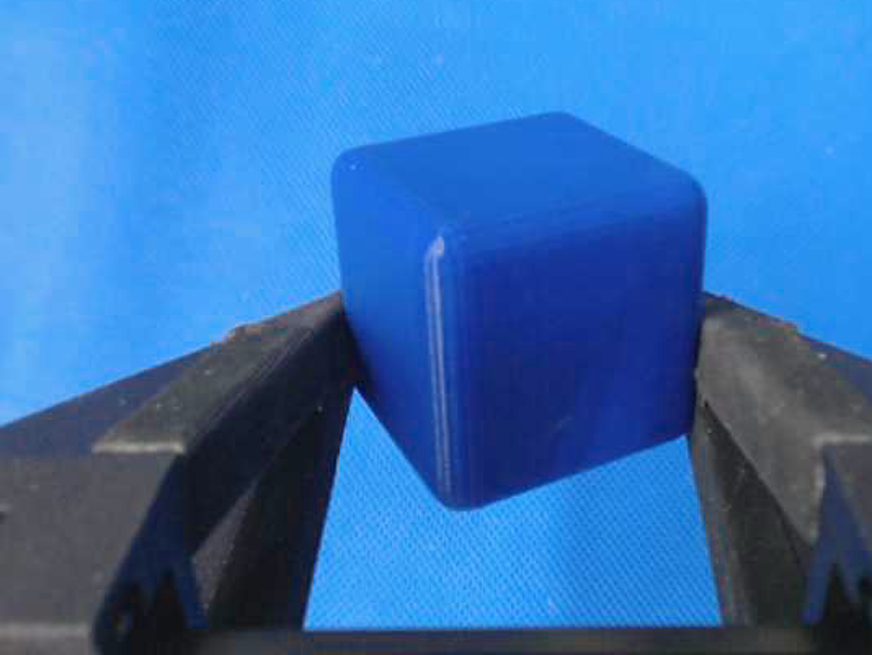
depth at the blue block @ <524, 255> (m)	0.118
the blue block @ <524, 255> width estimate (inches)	1.9
